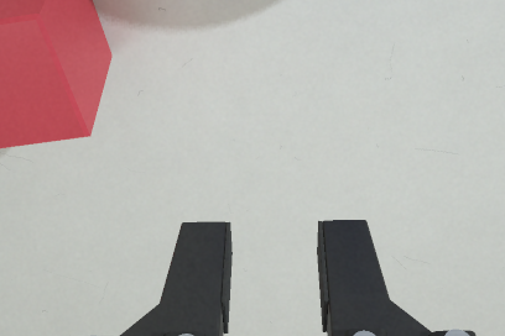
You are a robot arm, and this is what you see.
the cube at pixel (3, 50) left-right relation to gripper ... left
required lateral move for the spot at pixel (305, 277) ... right
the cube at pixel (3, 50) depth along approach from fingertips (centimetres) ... 6.0
